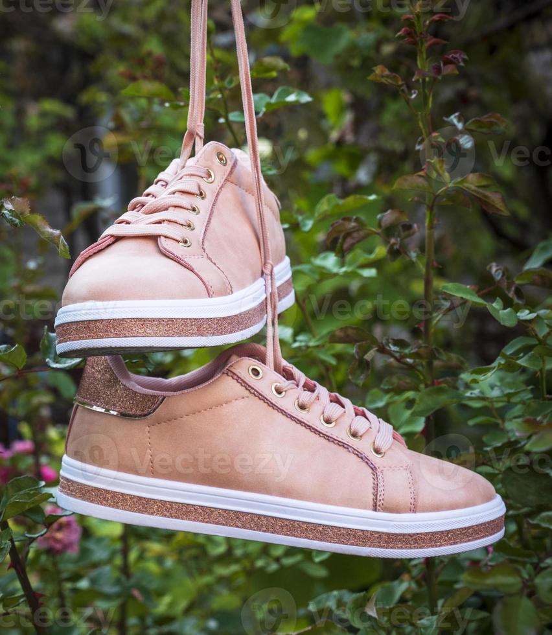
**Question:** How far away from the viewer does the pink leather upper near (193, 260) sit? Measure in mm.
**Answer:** ~634 mm

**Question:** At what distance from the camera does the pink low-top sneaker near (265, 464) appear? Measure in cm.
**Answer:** ~64.7 cm

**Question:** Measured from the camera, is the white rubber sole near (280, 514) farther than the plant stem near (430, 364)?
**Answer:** no

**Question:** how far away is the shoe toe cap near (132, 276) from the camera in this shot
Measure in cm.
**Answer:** ~60.8 cm

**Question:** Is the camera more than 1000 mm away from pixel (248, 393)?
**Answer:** no

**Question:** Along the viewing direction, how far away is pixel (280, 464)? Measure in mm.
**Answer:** ~646 mm

